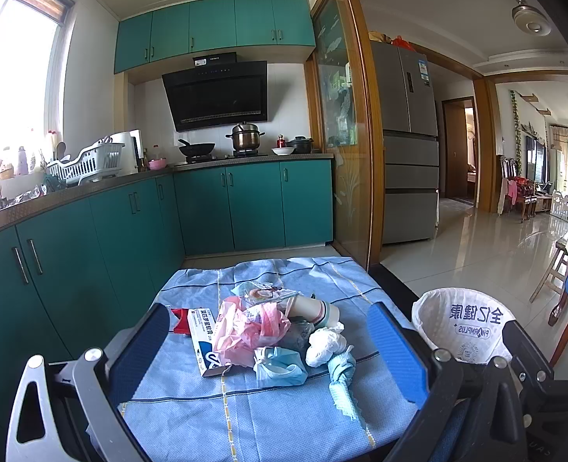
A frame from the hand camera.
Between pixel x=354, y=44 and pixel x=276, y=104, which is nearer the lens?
Pixel x=354, y=44.
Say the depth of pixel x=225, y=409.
0.25 m.
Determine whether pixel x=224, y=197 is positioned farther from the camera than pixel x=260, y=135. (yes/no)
No.
